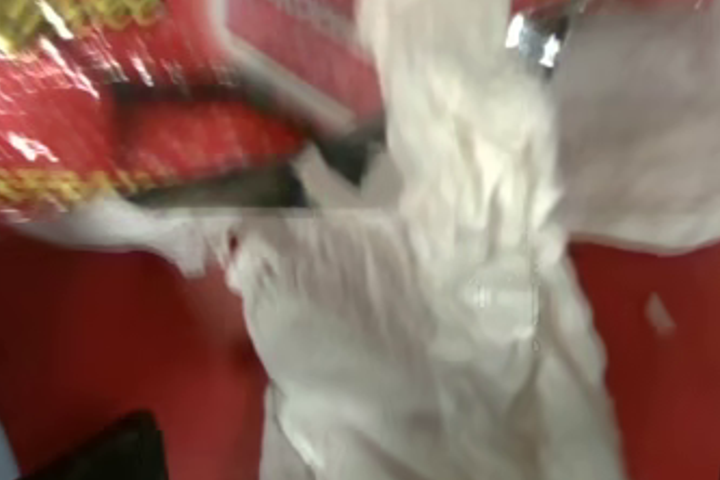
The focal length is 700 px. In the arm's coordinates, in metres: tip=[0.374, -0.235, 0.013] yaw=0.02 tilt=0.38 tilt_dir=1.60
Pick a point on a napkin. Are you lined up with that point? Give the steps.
Napkin: at (440, 392)
Going straight down, the gripper lands at: (444, 431)
Error right in the picture ≈ -0.001 m
Error up in the picture ≈ 0.005 m
Picture right, in the arm's axes = (cos(yaw), sin(yaw)) = (cos(0.02), sin(0.02)) = (1.000, 0.020)
Picture up, in the arm's axes = (-sin(yaw), cos(yaw)) = (-0.020, 1.000)
Move = error right × picture right + error up × picture up = -0.001 × (1.000, 0.020) + 0.005 × (-0.020, 1.000) = (-0.001, 0.005) m
Goal = tip + move = (0.374, -0.235) + (-0.001, 0.005) = (0.373, -0.230) m
Distance to move = √((-0.001)² + 0.005²) = 0.005 m
Lined up (within 0.02 m)? 0.005 < 0.02, so yes
